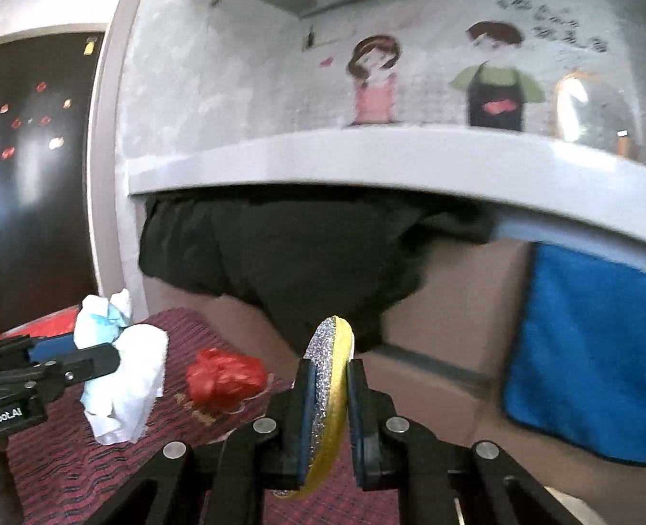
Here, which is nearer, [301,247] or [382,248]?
[382,248]

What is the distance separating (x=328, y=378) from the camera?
4.04 inches

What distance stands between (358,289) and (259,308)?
216 millimetres

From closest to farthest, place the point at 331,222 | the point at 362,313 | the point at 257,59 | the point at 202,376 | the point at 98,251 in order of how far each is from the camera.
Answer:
the point at 362,313, the point at 331,222, the point at 202,376, the point at 98,251, the point at 257,59

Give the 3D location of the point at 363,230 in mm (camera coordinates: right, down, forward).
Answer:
(36, -29, 266)

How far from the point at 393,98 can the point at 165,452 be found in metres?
0.959

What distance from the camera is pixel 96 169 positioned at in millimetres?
650

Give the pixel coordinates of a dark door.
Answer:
(41, 169)

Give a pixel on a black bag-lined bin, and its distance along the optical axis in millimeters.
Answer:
(293,264), 314 millimeters

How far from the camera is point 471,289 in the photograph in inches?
9.16

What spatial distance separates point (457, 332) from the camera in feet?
0.811

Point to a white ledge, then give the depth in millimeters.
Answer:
(381,159), 241 millimeters

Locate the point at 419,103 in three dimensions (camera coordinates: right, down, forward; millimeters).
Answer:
(276, -473, 746)

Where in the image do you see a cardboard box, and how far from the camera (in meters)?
[452,350], 0.253 meters

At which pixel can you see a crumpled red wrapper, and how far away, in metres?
(225, 379), 0.332 metres

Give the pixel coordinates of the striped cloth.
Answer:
(93, 470)

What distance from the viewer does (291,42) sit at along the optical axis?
969 millimetres

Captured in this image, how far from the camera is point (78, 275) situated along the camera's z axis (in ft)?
5.423

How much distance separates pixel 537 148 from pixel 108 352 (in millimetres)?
310

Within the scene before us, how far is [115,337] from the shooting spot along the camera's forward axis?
0.147m

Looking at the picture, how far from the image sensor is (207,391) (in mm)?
321

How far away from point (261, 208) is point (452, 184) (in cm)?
23.2

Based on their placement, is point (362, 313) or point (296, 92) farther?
point (296, 92)
